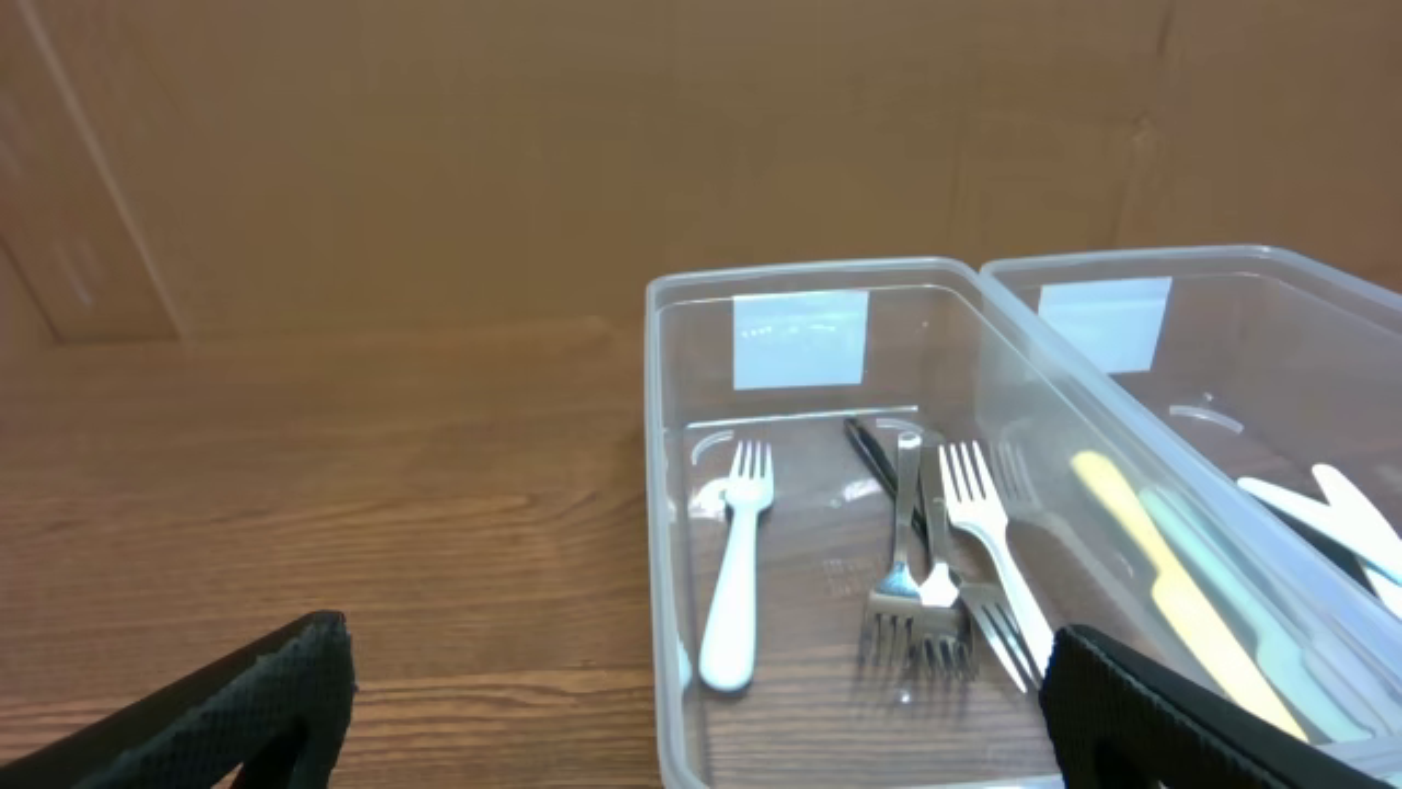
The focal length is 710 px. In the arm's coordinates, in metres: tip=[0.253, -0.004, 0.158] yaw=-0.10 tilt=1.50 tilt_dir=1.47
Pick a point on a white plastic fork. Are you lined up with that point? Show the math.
White plastic fork: at (728, 643)
Spot straight below the gripper: below the image
Error right in the image: about 0.006 m
Error up in the image: about 0.138 m
Image right, in the arm's axes = (cos(yaw), sin(yaw)) = (cos(-0.10), sin(-0.10)) = (0.995, -0.100)
Image up, in the arm's axes = (-sin(yaw), cos(yaw)) = (0.100, 0.995)
Move = error right * image right + error up * image up = 0.006 * (0.995, -0.100) + 0.138 * (0.100, 0.995) = (0.020, 0.137) m
Target = tip + move = (0.253, -0.004) + (0.020, 0.137) = (0.273, 0.133) m
Distance to move = sqrt(0.020^2 + 0.137^2) = 0.138 m
Lined up (within 0.02 m)? 0.138 >= 0.02, so no
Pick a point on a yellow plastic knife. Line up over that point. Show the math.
Yellow plastic knife: at (1194, 621)
Spot straight below the gripper: below the image
Error right in the image: about 0.202 m
Error up in the image: about 0.144 m
Image right, in the arm's axes = (cos(yaw), sin(yaw)) = (cos(-0.10), sin(-0.10)) = (0.995, -0.100)
Image up, in the arm's axes = (-sin(yaw), cos(yaw)) = (0.100, 0.995)
Move = error right * image right + error up * image up = 0.202 * (0.995, -0.100) + 0.144 * (0.100, 0.995) = (0.215, 0.123) m
Target = tip + move = (0.253, -0.004) + (0.215, 0.123) = (0.468, 0.119) m
Distance to move = sqrt(0.215^2 + 0.123^2) = 0.248 m
Already lined up (within 0.02 m)? 0.248 >= 0.02, so no
